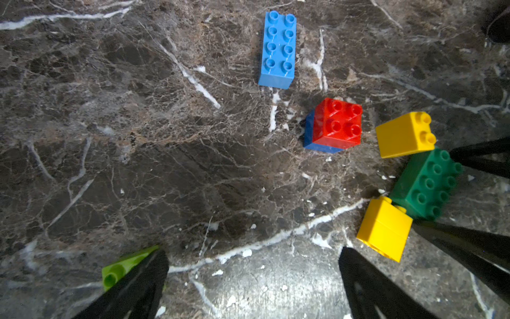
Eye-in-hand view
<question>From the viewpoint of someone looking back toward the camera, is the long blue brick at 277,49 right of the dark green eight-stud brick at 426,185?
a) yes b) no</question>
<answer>a) yes</answer>
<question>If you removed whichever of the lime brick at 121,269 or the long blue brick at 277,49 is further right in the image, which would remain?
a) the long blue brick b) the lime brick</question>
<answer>b) the lime brick</answer>
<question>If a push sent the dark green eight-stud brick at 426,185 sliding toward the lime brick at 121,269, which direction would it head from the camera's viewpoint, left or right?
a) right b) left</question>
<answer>b) left</answer>
